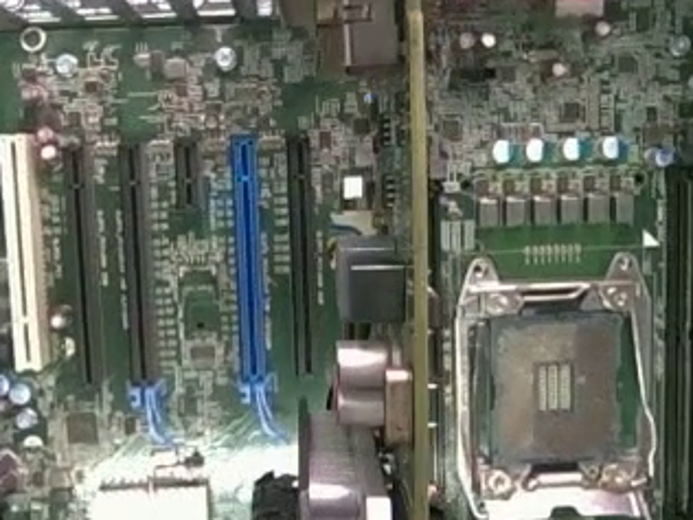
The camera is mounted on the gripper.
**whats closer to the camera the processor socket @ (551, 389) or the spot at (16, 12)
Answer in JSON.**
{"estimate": "spot at (16, 12)"}

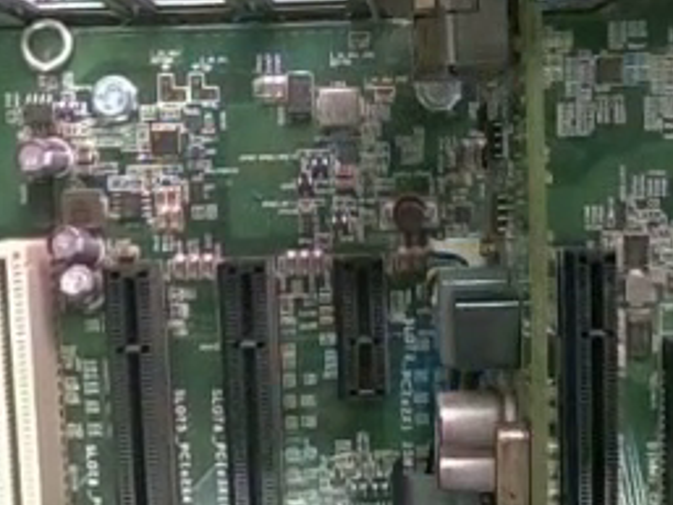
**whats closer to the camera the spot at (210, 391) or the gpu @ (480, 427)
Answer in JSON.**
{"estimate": "gpu @ (480, 427)"}

